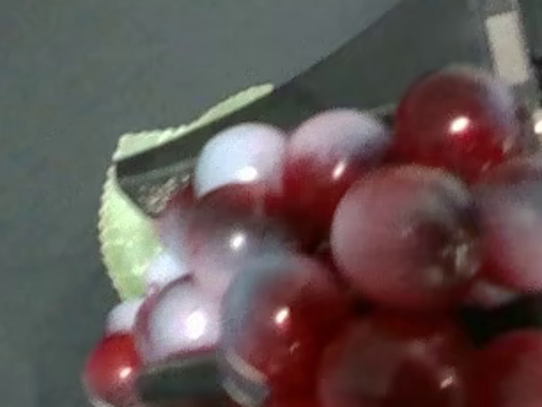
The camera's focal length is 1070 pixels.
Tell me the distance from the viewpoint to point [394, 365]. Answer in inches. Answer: 5.8
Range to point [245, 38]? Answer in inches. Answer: 19.2
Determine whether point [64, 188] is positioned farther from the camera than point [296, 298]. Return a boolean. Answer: True
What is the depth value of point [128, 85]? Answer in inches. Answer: 18.1
